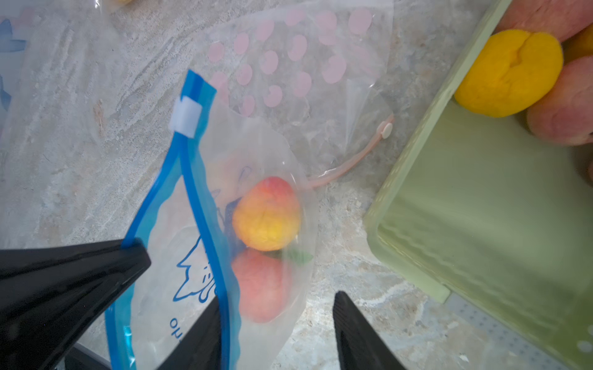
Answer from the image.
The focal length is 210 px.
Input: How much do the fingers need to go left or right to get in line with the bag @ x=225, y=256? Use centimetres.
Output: Left: 2.6 centimetres
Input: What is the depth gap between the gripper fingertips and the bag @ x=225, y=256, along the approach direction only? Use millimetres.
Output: 6 millimetres
